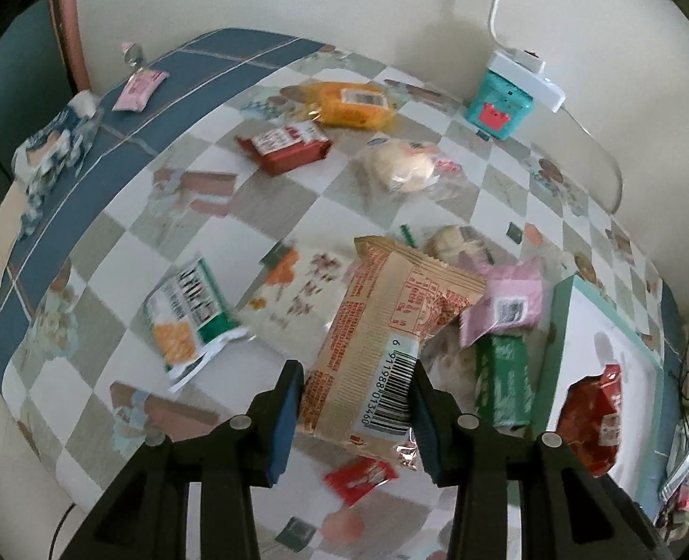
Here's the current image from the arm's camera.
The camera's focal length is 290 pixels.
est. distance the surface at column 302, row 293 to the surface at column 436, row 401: 126 millimetres.
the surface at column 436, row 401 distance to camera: 84 millimetres.
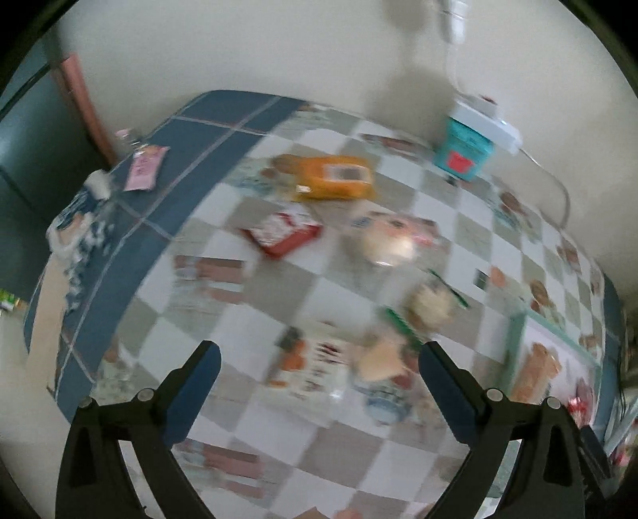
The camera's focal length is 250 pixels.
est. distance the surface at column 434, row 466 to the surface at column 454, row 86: 499 millimetres.
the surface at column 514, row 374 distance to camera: 190 millimetres.
